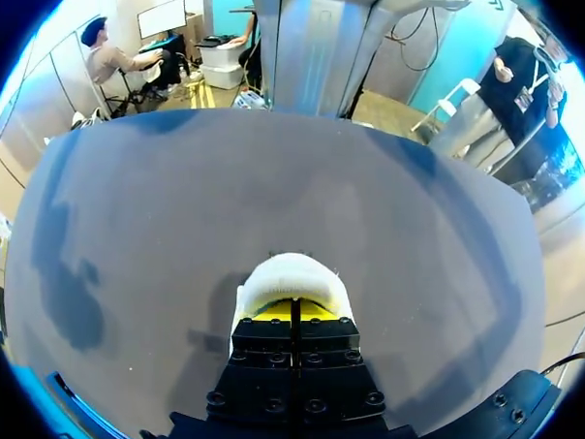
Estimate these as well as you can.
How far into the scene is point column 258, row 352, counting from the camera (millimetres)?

70 mm

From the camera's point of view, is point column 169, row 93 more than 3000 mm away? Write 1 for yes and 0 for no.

0

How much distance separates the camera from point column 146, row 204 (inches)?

8.3 in

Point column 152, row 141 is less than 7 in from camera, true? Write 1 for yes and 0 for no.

0

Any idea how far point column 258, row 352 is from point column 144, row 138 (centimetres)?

35.8 cm

